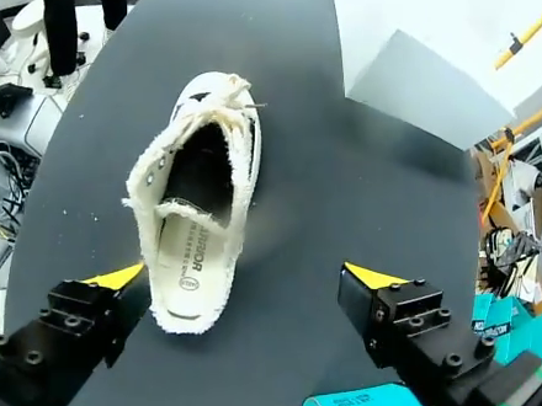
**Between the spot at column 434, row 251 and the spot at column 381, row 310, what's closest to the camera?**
spot at column 381, row 310

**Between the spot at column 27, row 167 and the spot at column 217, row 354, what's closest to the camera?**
spot at column 217, row 354

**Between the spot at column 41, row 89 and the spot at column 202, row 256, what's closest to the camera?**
spot at column 202, row 256

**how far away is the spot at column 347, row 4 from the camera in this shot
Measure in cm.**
35.6

